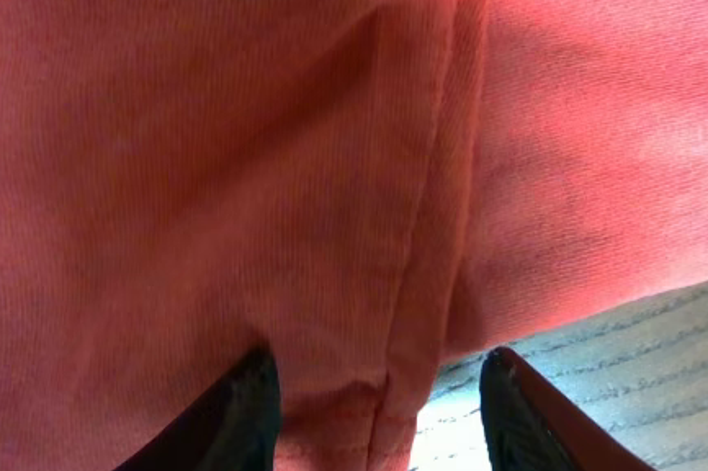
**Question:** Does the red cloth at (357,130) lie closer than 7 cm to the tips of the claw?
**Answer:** yep

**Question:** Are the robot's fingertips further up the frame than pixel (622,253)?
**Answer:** nope

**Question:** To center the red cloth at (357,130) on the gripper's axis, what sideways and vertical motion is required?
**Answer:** 0.4 cm to the left, 4.0 cm up

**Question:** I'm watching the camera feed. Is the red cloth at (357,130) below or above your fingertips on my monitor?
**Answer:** above

